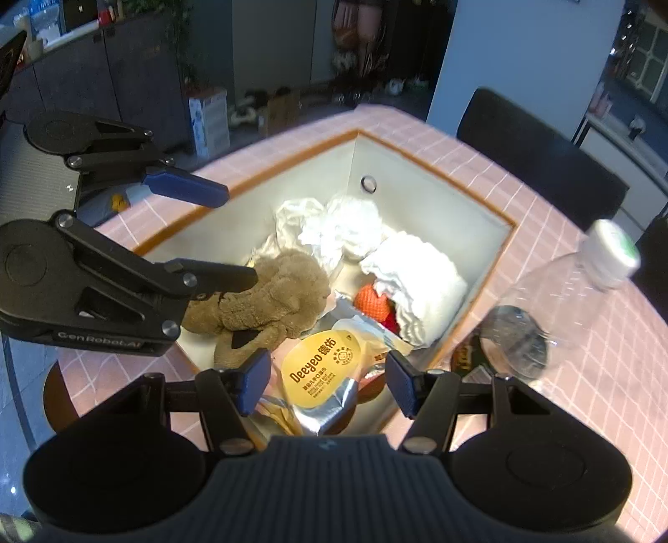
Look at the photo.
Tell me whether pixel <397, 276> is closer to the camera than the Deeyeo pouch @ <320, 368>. Nope
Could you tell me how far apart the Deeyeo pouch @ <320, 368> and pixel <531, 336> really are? 14.6 centimetres
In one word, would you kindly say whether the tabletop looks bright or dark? Bright
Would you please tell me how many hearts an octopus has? Three hearts
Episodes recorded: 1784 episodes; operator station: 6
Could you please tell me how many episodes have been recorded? So far, 1784 episodes have been recorded.
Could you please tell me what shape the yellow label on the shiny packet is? The yellow label is round.
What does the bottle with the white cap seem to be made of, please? Clear plastic
